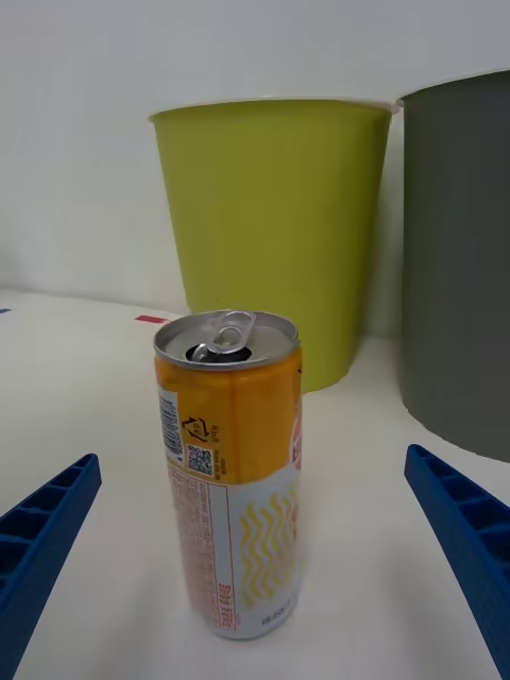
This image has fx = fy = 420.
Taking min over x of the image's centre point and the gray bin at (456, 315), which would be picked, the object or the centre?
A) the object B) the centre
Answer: B
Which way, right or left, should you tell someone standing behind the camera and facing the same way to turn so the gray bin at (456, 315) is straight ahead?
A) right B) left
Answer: A
